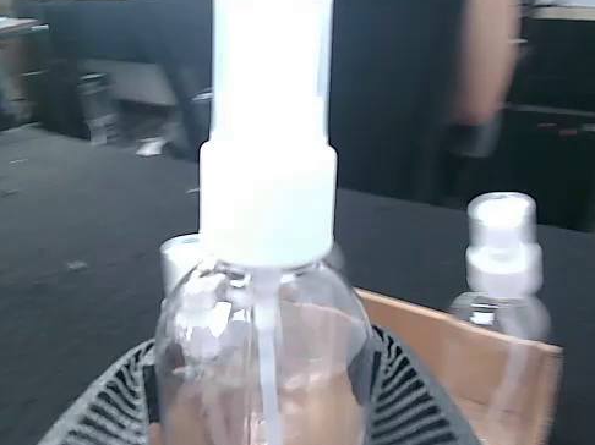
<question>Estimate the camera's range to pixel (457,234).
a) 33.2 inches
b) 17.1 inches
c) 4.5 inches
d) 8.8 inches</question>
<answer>b)</answer>
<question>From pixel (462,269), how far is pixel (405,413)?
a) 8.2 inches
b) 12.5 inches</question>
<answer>b)</answer>
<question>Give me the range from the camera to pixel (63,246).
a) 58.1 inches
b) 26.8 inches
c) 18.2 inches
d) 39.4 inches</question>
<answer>c)</answer>
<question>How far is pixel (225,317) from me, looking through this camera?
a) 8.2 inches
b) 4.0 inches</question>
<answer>b)</answer>
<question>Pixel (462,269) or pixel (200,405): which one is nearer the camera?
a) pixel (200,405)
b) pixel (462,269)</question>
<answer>a)</answer>
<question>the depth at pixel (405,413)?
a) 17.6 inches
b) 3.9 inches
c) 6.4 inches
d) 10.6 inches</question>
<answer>b)</answer>
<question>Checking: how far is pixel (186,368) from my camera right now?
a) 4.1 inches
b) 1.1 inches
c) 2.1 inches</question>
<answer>a)</answer>
